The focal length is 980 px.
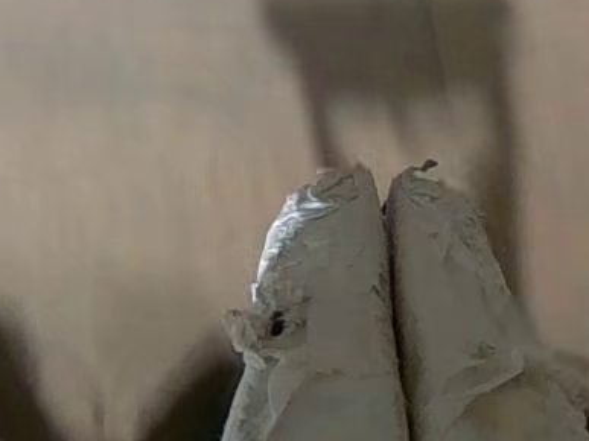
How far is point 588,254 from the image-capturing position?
53.4cm

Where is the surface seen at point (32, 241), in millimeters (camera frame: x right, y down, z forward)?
(-201, 17, 746)

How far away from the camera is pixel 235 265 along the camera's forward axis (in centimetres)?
66.0

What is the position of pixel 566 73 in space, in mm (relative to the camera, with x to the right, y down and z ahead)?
(131, -71, 479)

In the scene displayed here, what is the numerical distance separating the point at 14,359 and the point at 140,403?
0.131m

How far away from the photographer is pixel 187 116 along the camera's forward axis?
0.602 meters

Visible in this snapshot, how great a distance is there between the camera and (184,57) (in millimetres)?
578

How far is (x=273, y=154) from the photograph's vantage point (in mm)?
590

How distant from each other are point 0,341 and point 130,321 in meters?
0.167

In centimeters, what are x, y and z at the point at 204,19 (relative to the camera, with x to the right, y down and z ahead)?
(-5.1, -11.2, 55.5)

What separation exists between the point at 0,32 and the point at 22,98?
48mm

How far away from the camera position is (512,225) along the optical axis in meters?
0.543

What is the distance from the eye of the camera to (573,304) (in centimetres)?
55.7

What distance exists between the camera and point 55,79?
0.635m

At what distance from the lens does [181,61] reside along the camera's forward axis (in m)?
0.580
